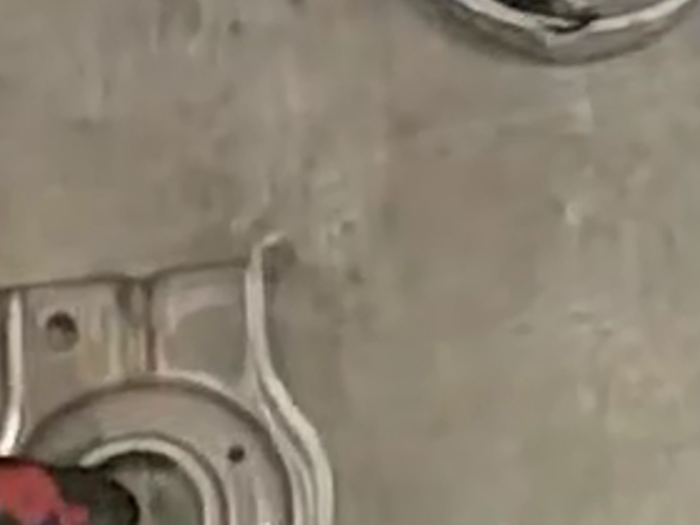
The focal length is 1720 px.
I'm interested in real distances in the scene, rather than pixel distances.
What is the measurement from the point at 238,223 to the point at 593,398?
114 mm

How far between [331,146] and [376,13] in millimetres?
49

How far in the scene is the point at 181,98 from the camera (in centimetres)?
53.1

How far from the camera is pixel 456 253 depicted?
19.91 inches

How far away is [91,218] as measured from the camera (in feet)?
1.706

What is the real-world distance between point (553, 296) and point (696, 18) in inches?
4.01

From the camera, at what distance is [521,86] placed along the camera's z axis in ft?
1.710

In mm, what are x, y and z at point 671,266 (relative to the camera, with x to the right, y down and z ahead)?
(93, 1, 494)

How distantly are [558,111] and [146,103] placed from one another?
12.4 centimetres

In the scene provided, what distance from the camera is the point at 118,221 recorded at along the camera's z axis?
518mm

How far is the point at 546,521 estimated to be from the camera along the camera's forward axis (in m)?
0.471

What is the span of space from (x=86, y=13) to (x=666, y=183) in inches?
7.28

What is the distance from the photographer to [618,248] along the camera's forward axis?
1.639 ft

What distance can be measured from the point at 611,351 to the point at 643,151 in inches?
2.58

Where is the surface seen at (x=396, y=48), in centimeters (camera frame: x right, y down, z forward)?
(1.4, -6.6, 53.2)

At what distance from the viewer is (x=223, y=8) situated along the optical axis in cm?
53.7

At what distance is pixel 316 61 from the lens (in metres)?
0.532

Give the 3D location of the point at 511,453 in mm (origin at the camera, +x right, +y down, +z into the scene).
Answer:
(45, 53, 478)
